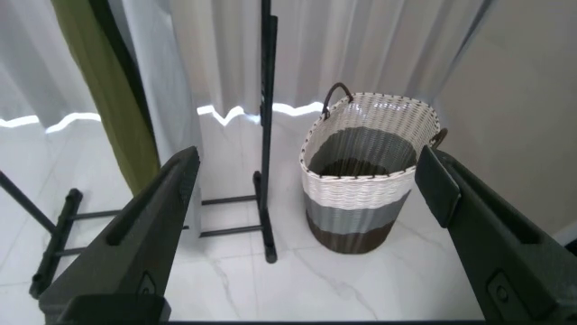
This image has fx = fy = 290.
Operator: the depth at point [348, 274]? Roughly is fine. Tell me briefly.
Robot: Point [348, 274] lies at roughly 1.0 meters from the camera.
Operator: Let me know the depth of point [445, 88]. Roughly is fine. Tell me briefly.
Robot: From where the picture was taken, point [445, 88] is about 1.4 meters away.
Operator: Compared with point [212, 52], is point [499, 174] closer to the camera? True or false?
Robot: true
